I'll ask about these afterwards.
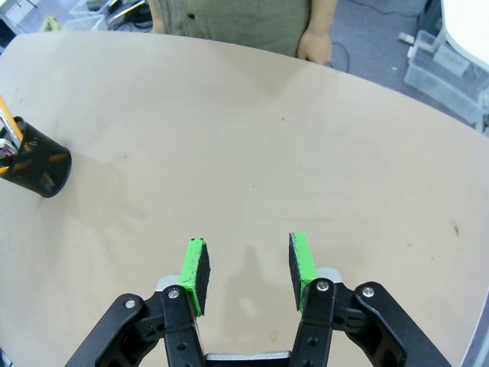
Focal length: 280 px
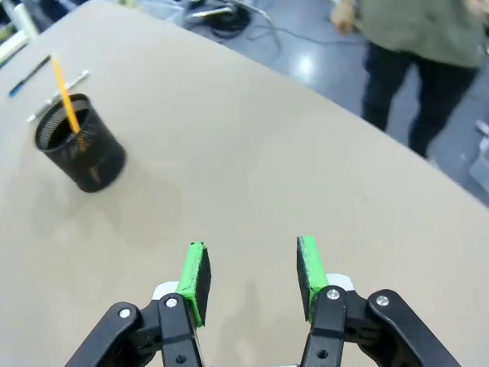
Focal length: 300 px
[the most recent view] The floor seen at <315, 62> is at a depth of 65 in.
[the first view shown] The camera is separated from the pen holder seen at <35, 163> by 11 in.
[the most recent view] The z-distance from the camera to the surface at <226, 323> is 10 in.
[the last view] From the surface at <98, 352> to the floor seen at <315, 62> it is 72 in.
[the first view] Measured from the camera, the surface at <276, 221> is 11 in away.
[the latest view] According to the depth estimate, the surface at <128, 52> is 19 in from the camera.
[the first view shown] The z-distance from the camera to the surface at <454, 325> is 8 in.
